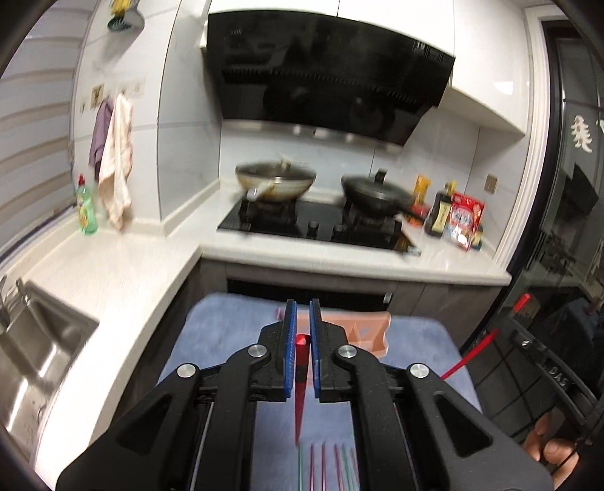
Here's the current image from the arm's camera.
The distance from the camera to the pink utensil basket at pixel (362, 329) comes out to 401 mm.
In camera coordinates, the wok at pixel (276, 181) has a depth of 768 mm.
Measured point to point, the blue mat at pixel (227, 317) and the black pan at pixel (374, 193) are 635 mm apart.
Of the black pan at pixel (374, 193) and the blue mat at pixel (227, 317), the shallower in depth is the blue mat.
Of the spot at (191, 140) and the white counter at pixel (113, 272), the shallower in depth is the white counter at pixel (113, 272).
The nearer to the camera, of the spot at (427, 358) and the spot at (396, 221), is the spot at (427, 358).
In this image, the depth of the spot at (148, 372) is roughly 381 mm.
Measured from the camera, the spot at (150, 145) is 526 mm away.
